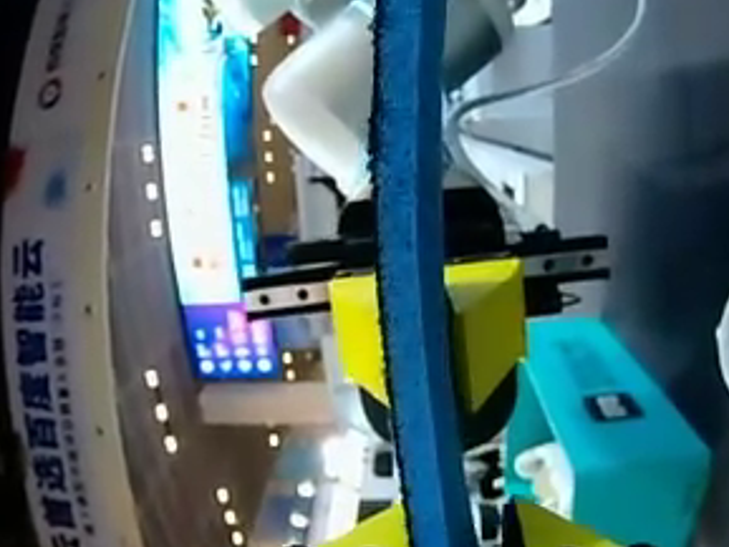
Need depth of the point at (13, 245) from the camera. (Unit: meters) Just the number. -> 4.560
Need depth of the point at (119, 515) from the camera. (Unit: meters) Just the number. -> 4.752
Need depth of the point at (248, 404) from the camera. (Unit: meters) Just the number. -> 6.956
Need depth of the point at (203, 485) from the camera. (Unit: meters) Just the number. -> 6.719
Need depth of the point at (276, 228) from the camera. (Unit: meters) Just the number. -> 6.518
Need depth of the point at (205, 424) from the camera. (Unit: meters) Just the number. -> 6.968
